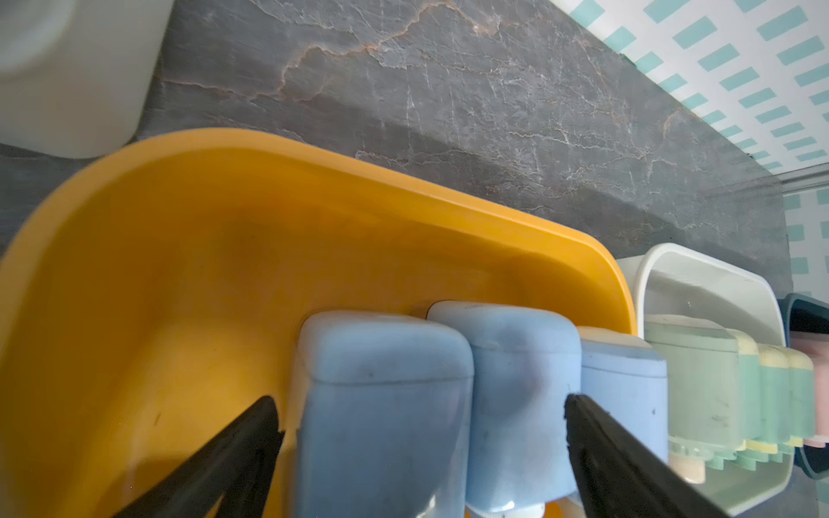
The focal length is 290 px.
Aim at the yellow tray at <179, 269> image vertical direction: Up.
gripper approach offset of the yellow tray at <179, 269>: 2 inches.
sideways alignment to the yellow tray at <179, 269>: 4 inches left.
